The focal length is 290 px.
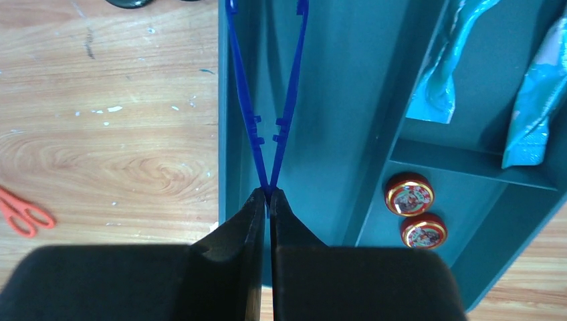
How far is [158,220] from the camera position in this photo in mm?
211

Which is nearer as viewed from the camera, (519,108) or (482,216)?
(519,108)

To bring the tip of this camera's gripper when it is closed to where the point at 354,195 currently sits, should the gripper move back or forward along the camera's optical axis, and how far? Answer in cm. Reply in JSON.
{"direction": "forward", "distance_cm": 2.3}

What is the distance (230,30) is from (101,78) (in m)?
0.095

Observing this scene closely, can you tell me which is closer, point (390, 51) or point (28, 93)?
point (390, 51)

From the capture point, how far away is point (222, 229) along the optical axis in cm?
9.2

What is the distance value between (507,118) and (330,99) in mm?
84

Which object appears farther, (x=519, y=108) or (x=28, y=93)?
(x=28, y=93)

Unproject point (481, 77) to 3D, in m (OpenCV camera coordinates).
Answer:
(0.090, -0.036, 0.128)

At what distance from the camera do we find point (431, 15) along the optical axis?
11.1 centimetres

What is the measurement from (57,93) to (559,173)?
260 mm

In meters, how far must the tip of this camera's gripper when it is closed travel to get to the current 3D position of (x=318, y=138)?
0.041

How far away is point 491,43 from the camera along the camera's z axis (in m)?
0.121

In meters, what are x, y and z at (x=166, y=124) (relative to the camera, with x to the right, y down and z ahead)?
(-0.066, -0.020, 0.167)

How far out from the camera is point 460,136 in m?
0.144

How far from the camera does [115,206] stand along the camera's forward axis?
210mm

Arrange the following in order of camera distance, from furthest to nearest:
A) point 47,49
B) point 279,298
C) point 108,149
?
point 108,149, point 47,49, point 279,298

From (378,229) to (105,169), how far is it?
0.605 feet

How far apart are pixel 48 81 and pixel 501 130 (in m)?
0.244

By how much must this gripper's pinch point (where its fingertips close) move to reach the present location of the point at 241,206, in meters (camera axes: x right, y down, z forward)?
(-0.020, 0.011, 0.038)

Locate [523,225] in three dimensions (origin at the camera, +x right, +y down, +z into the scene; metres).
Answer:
(0.118, 0.032, 0.139)

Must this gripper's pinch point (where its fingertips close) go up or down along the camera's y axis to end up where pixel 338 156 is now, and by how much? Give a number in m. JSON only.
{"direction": "up", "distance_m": 0.021}

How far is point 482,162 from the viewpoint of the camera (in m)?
0.137

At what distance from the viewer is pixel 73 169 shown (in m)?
0.197

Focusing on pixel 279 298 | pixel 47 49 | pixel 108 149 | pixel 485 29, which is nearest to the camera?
pixel 279 298

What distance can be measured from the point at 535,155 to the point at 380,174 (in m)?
0.072

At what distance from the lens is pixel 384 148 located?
134 mm
